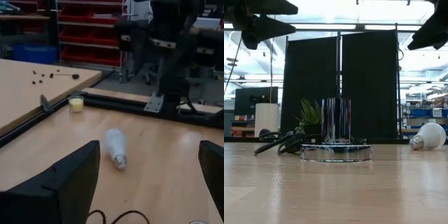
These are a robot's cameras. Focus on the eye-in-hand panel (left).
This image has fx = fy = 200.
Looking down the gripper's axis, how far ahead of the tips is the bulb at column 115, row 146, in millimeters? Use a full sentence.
The remaining forward travel before the fingers are even with the bulb at column 115, row 146 is 309 mm.
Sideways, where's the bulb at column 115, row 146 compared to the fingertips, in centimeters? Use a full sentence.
In the left-right direction, the bulb at column 115, row 146 is displaced from the claw by 4.7 cm left.
